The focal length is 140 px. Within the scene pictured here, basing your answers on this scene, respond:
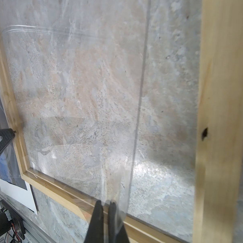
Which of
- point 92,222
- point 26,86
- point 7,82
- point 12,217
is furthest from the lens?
point 12,217

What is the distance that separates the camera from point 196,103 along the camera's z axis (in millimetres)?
96

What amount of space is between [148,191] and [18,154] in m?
0.273

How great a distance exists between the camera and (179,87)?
100 millimetres

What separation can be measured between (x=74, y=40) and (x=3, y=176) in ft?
1.642

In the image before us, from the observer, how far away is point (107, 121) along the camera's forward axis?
0.139m

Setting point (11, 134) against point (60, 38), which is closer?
point (60, 38)

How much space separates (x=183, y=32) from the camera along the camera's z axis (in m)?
0.094

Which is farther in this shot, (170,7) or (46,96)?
(46,96)

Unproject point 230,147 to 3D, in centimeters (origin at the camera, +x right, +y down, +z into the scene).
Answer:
(5.9, 1.4, 8.0)

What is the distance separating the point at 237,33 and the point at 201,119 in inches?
1.65

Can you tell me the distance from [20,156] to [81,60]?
0.794 feet

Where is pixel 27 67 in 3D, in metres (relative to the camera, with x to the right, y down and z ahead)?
(-0.146, -0.078, 0.204)

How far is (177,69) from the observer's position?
0.099 metres

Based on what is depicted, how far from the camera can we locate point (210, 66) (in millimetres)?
81

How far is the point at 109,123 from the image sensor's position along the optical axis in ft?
0.453

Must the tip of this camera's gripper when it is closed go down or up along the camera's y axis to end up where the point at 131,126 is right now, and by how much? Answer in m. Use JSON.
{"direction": "up", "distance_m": 0.052}

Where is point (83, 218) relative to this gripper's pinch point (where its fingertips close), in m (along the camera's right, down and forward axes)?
(-0.042, 0.069, 0.086)

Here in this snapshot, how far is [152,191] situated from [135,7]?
14.1 centimetres

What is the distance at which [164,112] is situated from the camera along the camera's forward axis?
0.108 m

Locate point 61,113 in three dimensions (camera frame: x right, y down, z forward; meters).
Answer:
(-0.082, -0.010, 0.178)

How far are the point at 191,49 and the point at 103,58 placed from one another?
0.234 ft

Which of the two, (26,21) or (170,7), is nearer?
(170,7)

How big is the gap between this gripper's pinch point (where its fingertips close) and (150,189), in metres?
0.050

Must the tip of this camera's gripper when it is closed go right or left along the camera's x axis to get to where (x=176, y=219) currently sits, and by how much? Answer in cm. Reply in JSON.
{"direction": "right", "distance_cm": 5.6}

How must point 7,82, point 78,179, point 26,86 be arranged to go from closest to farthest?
point 78,179, point 26,86, point 7,82

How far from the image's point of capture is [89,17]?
0.425ft
